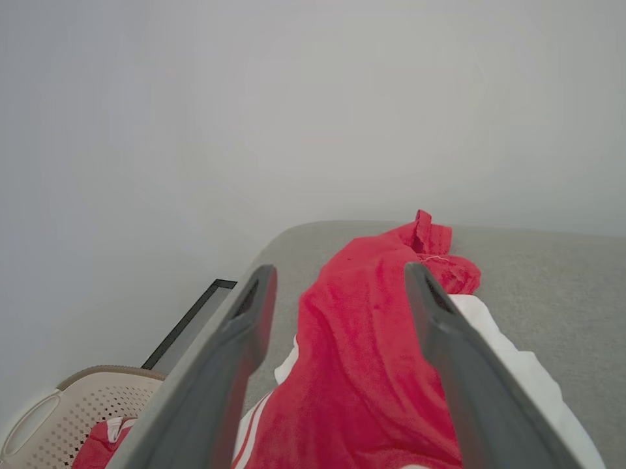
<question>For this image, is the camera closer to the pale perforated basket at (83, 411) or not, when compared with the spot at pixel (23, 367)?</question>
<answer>No.</answer>
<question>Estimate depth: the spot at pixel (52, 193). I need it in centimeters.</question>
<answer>56.3 cm.</answer>
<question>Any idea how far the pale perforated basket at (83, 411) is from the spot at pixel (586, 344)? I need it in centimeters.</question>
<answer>81.8 cm.</answer>
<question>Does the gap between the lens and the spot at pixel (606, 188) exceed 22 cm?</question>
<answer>Yes.</answer>
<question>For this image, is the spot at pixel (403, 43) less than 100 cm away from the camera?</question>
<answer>Yes.</answer>
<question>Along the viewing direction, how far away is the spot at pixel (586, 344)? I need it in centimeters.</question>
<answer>25.8 cm.</answer>
